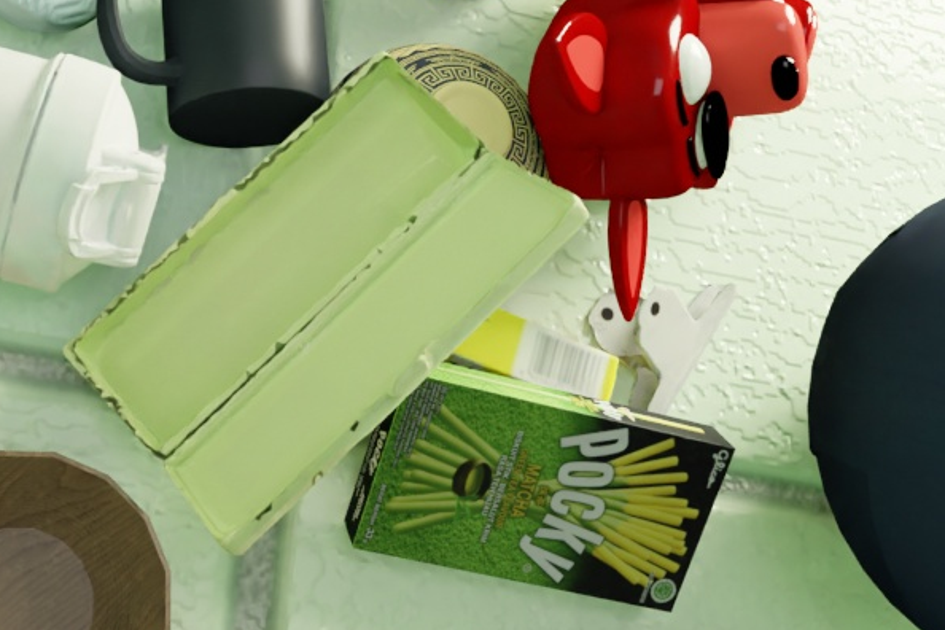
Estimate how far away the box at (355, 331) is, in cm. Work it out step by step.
Opposite edges: (206, 530), (564, 188)
Real size ≈ 19.8 cm
Size in the image = √((564 − 206)² + (530 − 188)²) = 495 px
Focal length ≈ 1460 px
Distance from the camera = focal length × real size ÷ size in the image = 1460 × 19.8 ÷ 495 = 58.4 cm
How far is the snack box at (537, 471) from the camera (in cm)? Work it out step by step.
Opposite edges: (367, 447), (702, 528)
Real size ≈ 14.7 cm
Size in the image = √((702 − 367)² + (528 − 447)²) = 345 px
Distance from the camera = focal length × real size ÷ size in the image = 1460 × 14.7 ÷ 345 = 62.2 cm
